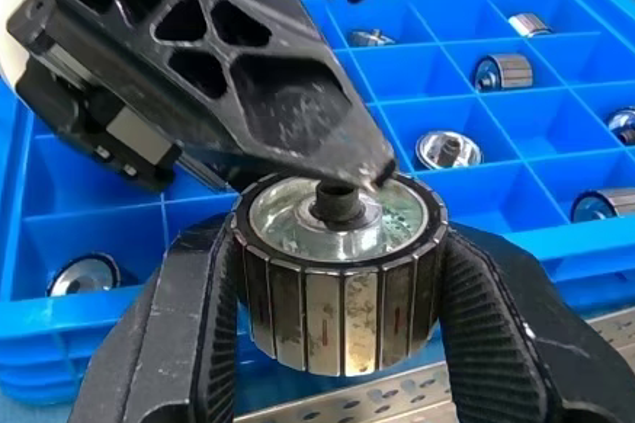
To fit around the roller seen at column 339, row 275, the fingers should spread 3.0 cm.
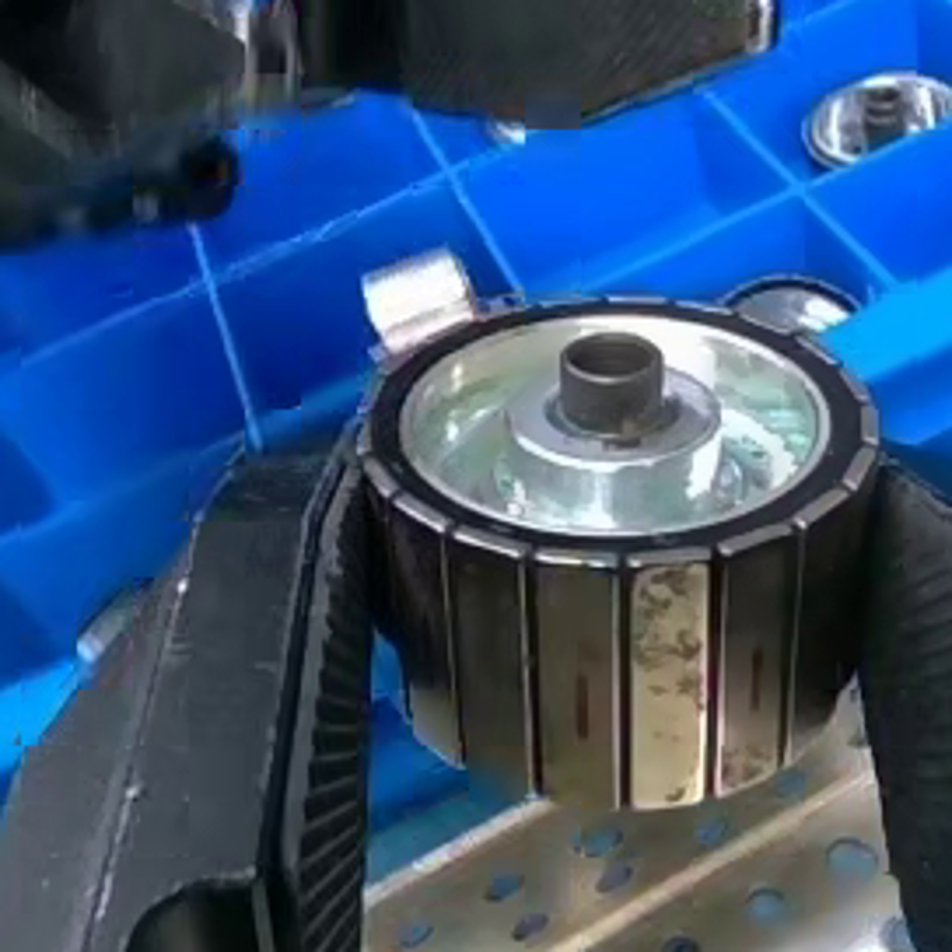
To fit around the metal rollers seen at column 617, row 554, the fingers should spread 3.0 cm.
